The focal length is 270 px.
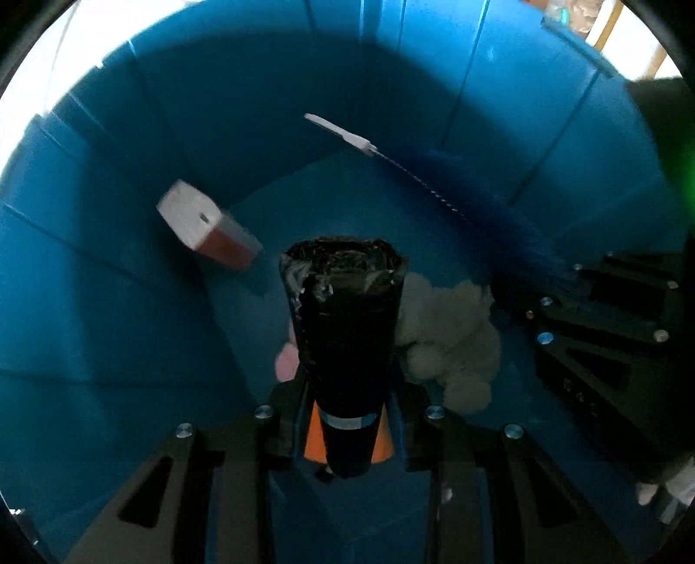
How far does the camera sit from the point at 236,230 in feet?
0.856

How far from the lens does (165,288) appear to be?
0.722 feet

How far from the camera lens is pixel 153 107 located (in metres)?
0.169

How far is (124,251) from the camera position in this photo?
172 mm

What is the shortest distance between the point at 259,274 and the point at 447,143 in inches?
10.84

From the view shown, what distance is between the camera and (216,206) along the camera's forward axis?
22.9 cm

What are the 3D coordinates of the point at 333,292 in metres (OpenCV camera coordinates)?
(-0.003, 0.000, 0.065)

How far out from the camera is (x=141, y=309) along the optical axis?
170 mm

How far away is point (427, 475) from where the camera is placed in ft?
0.867

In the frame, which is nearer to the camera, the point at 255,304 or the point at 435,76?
the point at 435,76

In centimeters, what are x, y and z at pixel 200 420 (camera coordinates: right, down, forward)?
(-11.7, 10.4, 17.5)

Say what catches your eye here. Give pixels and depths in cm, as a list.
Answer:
- deep blue bin (130, 329): 14.7 cm
- white-and-red box (203, 229): 22.4 cm
- white fluffy toy (451, 342): 25.8 cm

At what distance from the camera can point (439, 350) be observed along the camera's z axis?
26.1 cm

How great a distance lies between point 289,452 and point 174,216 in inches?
10.14

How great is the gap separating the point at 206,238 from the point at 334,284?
21.2 centimetres

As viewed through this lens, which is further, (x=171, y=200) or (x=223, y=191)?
(x=223, y=191)

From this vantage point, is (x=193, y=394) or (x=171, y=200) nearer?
(x=193, y=394)

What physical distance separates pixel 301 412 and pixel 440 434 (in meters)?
0.047
